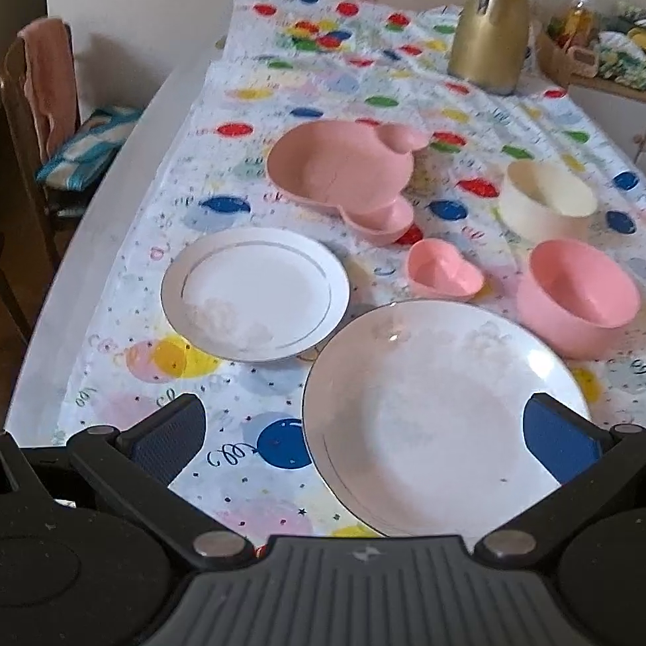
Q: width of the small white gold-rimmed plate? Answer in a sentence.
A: The real-world width of the small white gold-rimmed plate is close to 15.7 cm.
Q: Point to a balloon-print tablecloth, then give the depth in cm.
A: [503, 116], 77.6 cm
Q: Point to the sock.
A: I can't spot any sock.
